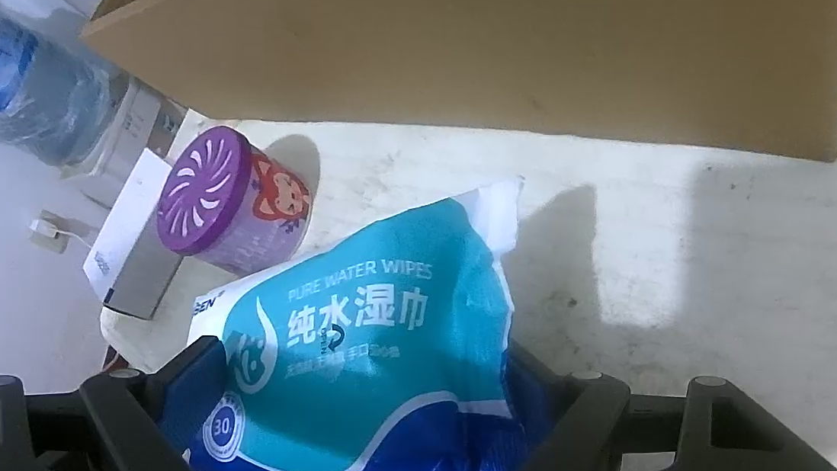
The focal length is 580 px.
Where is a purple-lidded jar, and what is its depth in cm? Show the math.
Location: (230, 207)
Opposite edges: (215, 264), (255, 147)
Size in pixels = sqrt((255 - 215)**2 + (264 - 147)**2) = 124 px
Physical size ~ 5.9 cm
Distance from the camera = focal length * physical size / size in pixels = 580 * 5.9 / 124 = 27.6 cm
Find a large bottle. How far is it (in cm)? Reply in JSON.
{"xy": [44, 100], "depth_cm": 99.7}
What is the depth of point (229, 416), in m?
0.125
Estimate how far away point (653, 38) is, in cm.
13.0
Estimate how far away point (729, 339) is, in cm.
14.6
